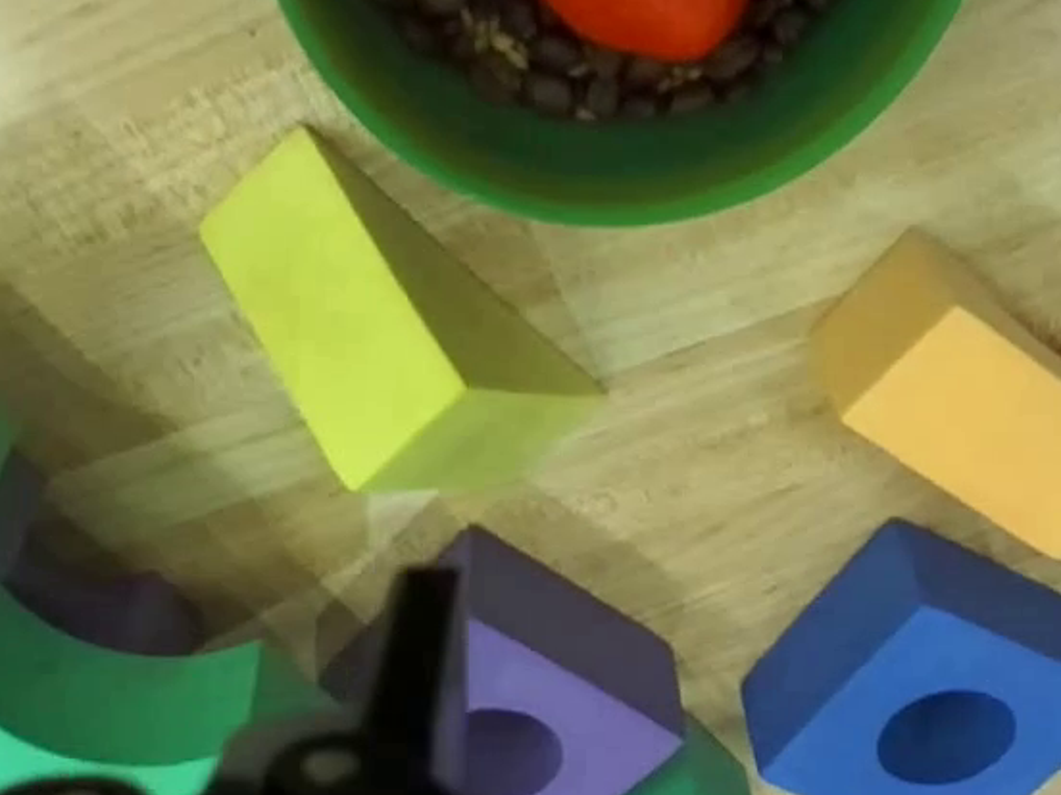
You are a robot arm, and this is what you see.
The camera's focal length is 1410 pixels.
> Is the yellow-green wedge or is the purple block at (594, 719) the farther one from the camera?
purple block
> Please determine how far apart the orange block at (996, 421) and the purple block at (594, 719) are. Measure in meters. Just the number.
0.131
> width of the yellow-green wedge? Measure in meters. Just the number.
0.052
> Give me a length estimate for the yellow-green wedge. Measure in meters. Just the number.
0.096
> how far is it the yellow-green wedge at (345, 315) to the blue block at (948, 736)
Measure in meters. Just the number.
0.207
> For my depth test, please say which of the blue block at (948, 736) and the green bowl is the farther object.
blue block
